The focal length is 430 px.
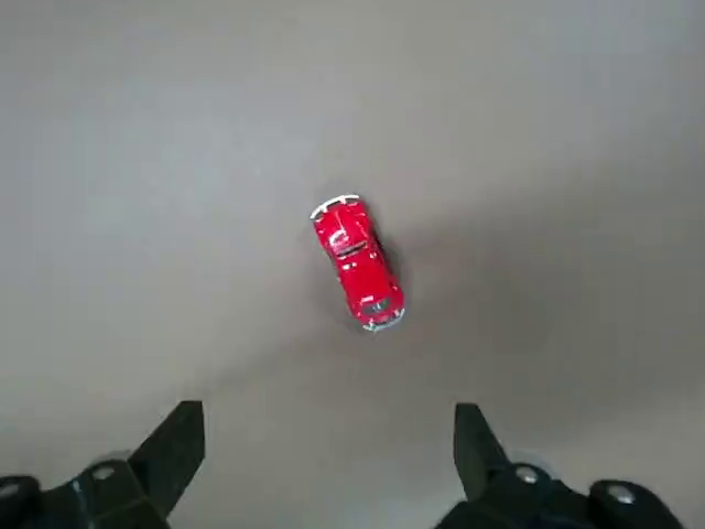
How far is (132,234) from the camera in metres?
0.37

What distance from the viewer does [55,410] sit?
1.327ft

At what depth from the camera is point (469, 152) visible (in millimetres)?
359

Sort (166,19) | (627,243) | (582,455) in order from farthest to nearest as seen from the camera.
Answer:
(582,455), (627,243), (166,19)

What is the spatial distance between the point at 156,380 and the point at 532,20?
0.45 meters

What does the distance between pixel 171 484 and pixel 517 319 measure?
1.087ft

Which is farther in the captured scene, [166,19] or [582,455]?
[582,455]

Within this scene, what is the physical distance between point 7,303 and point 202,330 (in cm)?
18.0

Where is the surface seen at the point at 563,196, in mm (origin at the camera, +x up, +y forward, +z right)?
(63, 364, 179)

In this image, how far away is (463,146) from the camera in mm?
358

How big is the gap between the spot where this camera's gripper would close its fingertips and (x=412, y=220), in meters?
0.24

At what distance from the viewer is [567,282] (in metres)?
0.38

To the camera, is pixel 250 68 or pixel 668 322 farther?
pixel 668 322

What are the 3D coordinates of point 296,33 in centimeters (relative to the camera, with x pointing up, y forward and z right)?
(19.2, 34.4, -4.7)

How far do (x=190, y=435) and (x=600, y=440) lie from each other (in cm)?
40.8

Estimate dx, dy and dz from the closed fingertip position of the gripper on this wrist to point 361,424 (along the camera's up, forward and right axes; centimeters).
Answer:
(-9.5, 24.6, 1.5)

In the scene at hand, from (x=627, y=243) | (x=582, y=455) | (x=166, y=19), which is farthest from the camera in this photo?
(x=582, y=455)

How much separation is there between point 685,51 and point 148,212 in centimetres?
46.5

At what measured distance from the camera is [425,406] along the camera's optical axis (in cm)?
39.8

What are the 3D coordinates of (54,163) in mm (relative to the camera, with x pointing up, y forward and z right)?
(92, 365, -258)

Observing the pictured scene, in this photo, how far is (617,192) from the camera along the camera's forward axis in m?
0.36

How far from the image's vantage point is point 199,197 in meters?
0.37

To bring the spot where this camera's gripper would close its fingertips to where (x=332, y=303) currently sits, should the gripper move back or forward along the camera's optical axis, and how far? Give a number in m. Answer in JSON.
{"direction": "forward", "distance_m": 0.227}

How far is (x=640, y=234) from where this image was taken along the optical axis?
14.50 inches

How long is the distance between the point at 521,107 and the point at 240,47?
236 millimetres

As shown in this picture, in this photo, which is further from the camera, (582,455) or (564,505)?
(582,455)

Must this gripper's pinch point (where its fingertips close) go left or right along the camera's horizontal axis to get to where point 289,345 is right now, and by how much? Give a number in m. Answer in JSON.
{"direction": "left", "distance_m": 0.051}
